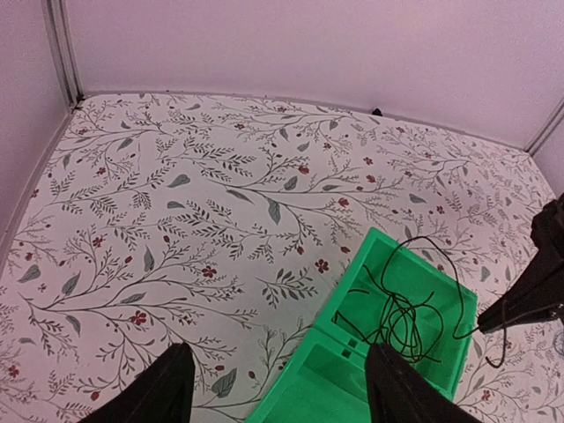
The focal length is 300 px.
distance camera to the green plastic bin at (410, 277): 28.5 centimetres
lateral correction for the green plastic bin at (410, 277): right
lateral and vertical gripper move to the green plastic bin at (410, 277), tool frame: 13.4 centimetres right; 10.1 centimetres down
